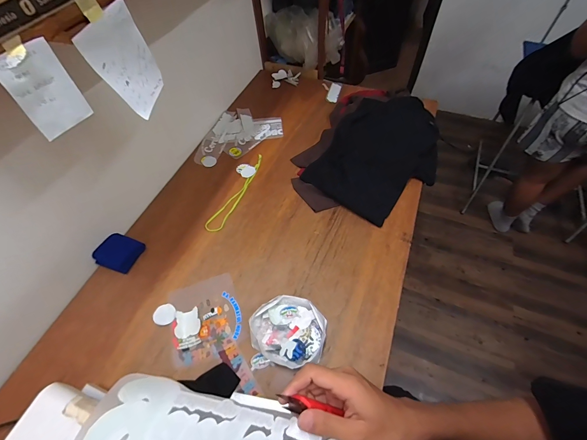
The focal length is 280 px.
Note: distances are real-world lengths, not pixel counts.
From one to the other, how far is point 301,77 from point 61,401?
146.4 centimetres

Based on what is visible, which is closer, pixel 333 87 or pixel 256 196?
pixel 256 196

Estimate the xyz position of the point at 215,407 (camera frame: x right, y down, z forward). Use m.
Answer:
(-0.068, 0.164, 0.247)

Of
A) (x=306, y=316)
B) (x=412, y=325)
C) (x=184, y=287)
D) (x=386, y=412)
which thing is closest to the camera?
(x=386, y=412)

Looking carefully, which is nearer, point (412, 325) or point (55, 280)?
point (55, 280)

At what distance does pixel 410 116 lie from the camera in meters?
1.108

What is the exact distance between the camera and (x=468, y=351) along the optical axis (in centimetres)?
144.1

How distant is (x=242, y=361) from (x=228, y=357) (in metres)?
0.038

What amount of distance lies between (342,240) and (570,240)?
5.909ft

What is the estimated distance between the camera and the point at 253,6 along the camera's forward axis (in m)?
1.289

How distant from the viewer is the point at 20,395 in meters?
0.697

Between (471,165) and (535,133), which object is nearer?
(535,133)

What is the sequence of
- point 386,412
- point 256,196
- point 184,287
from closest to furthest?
point 386,412, point 184,287, point 256,196

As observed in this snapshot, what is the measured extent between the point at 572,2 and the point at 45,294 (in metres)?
2.722

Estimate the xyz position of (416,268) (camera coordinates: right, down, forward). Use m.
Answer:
(0.732, 0.287, 1.687)

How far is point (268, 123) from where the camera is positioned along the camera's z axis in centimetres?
125.6

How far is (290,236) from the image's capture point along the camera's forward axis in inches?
36.26

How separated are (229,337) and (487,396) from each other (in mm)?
1337

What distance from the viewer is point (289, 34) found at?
1374mm

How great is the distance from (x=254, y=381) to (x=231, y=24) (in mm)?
1344

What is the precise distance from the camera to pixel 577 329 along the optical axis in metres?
1.502

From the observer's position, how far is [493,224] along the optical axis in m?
1.823

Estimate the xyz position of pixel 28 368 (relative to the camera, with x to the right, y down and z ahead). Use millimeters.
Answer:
(-691, 387, 737)
